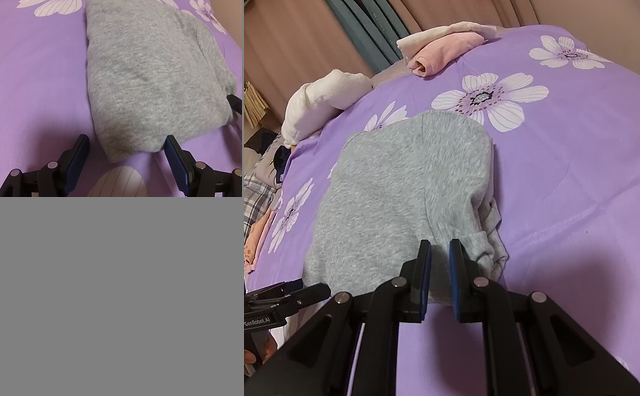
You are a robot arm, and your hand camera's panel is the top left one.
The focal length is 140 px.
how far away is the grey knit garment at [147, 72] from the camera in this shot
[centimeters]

11.5 cm

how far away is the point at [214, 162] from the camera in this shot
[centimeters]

13.8 cm

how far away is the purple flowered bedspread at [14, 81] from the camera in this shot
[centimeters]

11.9 cm

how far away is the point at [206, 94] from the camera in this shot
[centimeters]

14.0 cm

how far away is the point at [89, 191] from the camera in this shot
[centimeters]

9.5 cm

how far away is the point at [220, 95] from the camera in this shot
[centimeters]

15.2 cm

